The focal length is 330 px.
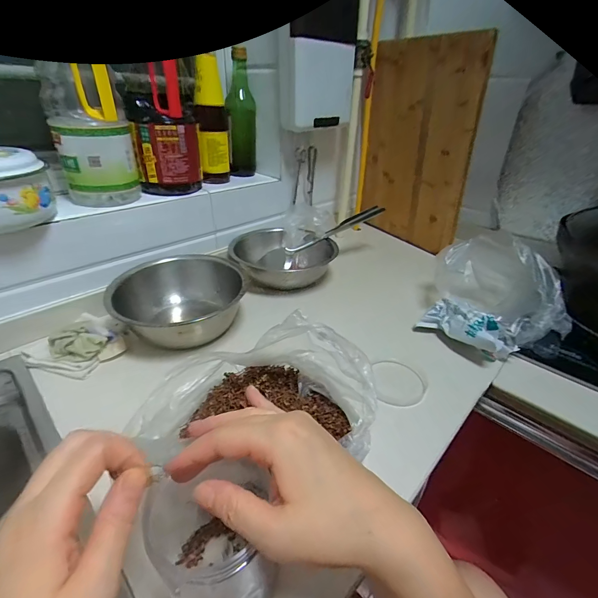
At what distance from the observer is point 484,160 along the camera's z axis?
1.028 metres

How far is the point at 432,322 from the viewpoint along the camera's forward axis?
557 millimetres

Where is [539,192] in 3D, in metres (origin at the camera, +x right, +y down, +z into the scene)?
(0.583, -0.257, 0.801)

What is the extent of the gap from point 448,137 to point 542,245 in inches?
13.39

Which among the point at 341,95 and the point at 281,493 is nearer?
the point at 281,493

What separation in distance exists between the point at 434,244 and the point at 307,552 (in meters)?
0.852

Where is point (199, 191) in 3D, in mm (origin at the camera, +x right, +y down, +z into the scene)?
(-200, -216, 664)

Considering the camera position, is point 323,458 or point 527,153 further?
point 527,153

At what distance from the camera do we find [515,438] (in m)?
0.517

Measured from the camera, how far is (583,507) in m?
0.501

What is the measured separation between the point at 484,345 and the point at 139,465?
0.459 metres

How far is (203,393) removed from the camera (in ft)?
1.324

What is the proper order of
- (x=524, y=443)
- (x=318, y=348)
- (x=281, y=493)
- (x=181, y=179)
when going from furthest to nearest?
(x=181, y=179) > (x=524, y=443) > (x=318, y=348) > (x=281, y=493)

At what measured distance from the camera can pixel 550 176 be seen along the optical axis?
778 millimetres

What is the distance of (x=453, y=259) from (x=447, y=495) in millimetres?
536

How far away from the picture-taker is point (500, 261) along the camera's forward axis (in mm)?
593

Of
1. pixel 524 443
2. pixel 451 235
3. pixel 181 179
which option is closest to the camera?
pixel 524 443

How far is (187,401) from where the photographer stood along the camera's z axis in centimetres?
37.8

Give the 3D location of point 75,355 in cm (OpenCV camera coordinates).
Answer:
(-31.3, 7.9, 46.2)

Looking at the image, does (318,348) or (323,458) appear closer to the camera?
(323,458)

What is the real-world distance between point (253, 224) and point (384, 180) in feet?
1.551

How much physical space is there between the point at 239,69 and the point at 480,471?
950mm

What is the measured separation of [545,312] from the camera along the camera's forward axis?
0.503 meters
